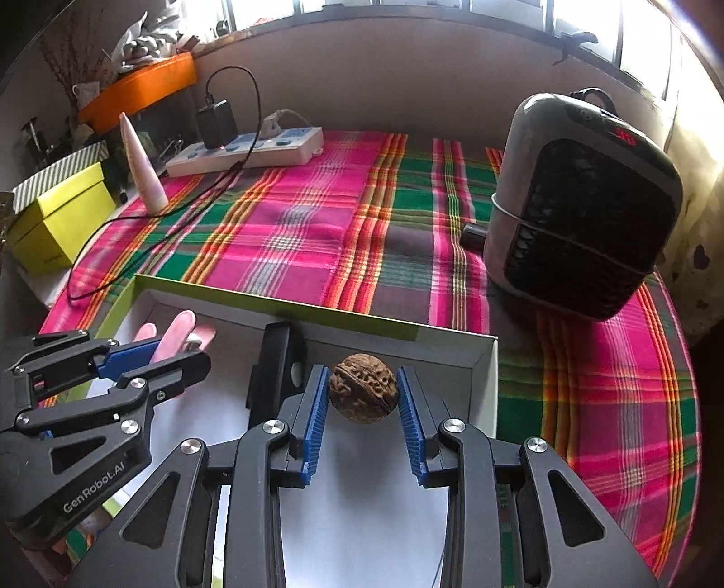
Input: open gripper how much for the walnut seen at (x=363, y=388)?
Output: Approx. 0.03 m.
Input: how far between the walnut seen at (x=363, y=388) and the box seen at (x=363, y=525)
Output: Approx. 0.07 m.
